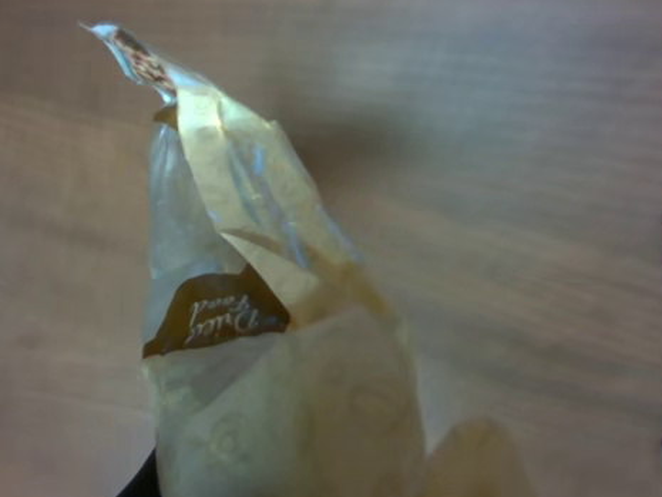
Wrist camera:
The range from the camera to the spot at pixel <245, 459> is 6.9cm.
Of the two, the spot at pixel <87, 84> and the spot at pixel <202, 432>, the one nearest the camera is the spot at pixel <202, 432>.
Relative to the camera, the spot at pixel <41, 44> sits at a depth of 27.7cm.
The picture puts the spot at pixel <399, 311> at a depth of 28.5cm.
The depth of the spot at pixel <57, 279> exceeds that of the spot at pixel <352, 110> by 4.3cm.
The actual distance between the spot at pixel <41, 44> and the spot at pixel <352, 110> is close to 20.2cm.
